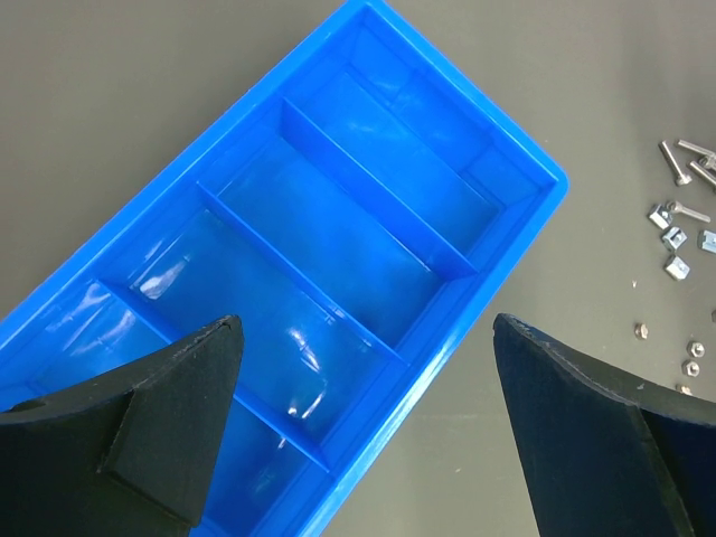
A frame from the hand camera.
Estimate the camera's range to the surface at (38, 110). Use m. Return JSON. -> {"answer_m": 0.315}
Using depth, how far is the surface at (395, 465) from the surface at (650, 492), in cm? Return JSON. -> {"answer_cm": 29.6}
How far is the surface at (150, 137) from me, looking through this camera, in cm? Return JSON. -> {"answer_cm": 33.0}
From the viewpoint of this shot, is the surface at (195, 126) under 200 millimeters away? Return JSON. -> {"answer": false}
